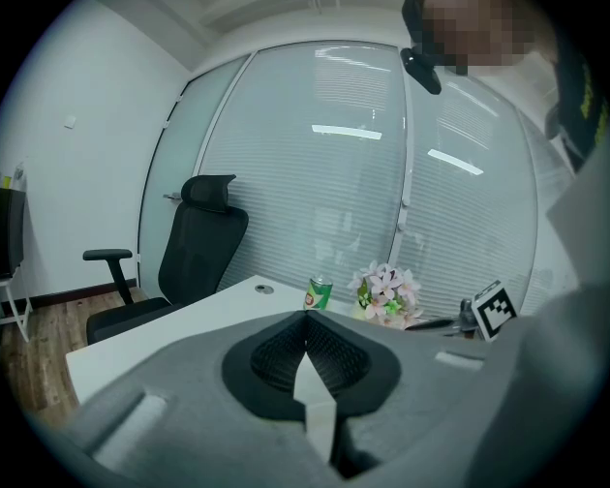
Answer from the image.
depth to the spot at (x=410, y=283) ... 11 inches
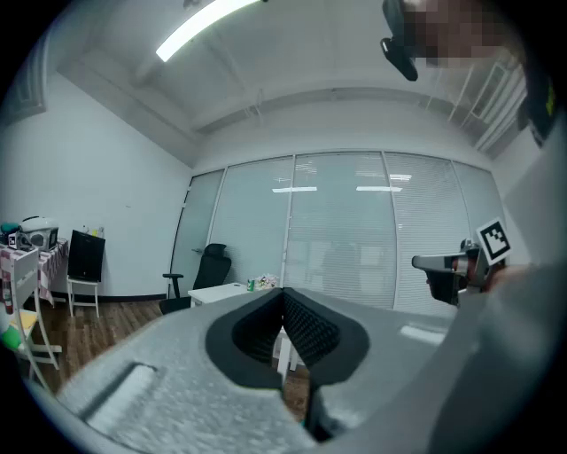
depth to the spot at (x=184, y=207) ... 82 inches
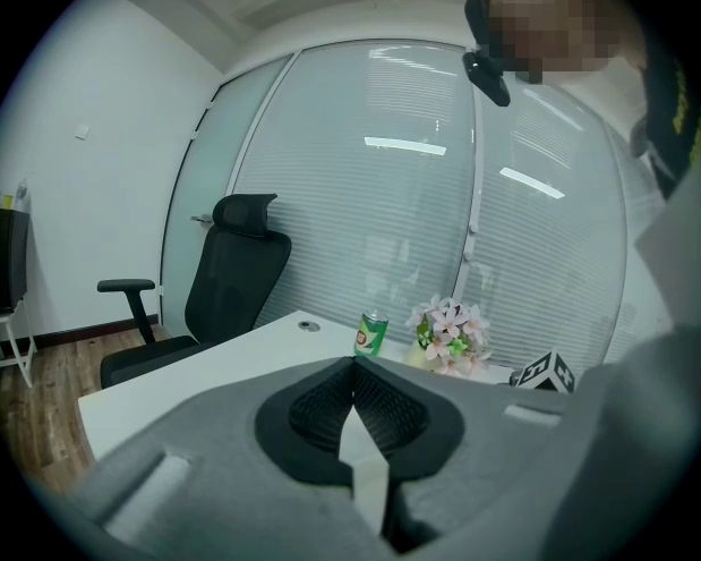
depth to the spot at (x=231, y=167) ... 29 inches
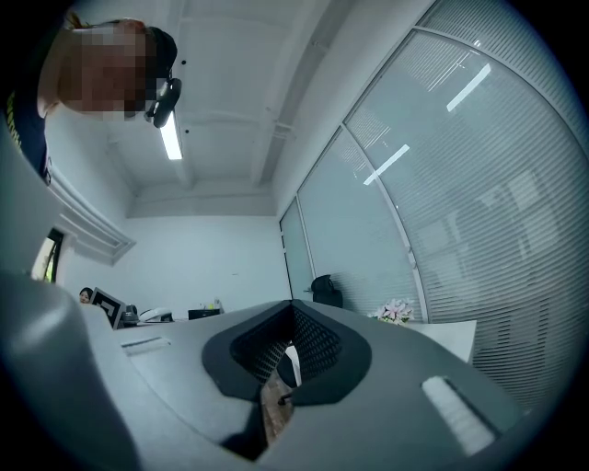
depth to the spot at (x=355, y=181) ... 40 inches
